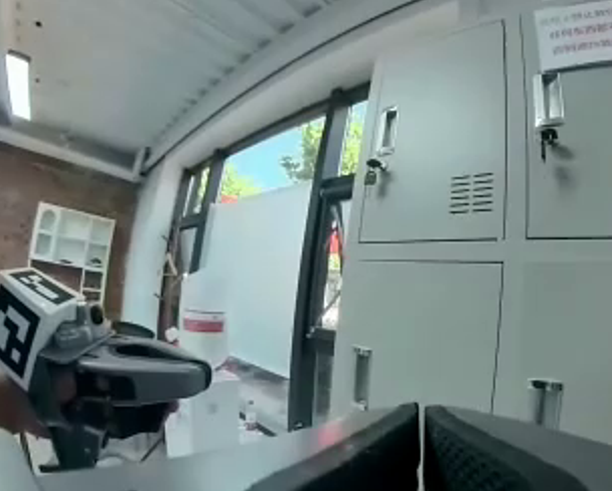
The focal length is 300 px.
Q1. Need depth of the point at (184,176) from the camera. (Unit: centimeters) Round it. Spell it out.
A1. three hundred ninety-three centimetres

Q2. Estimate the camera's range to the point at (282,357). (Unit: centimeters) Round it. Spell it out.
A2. one hundred ninety-four centimetres

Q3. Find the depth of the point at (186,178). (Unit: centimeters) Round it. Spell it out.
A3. three hundred ninety-three centimetres

